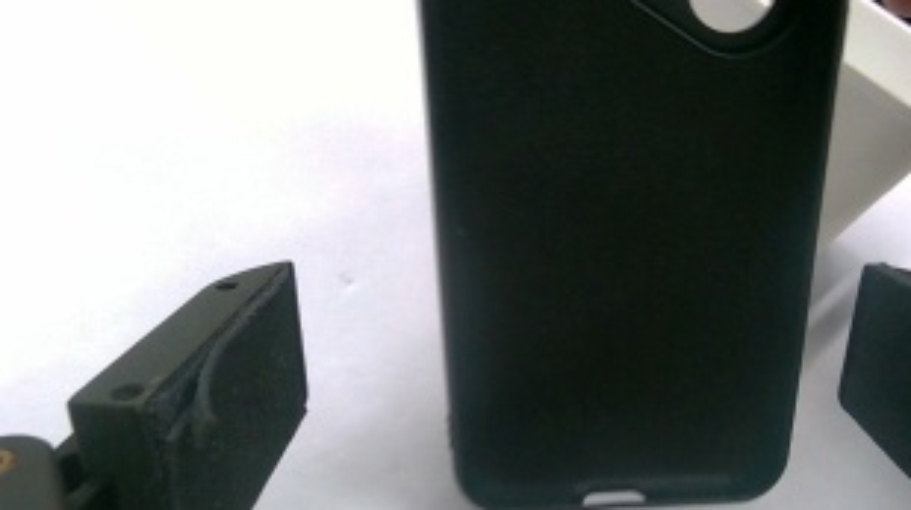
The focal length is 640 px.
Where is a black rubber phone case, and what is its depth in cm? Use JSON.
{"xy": [629, 125], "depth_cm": 12.1}
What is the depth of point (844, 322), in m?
0.29
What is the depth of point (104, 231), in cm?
19.2
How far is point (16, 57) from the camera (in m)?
0.23
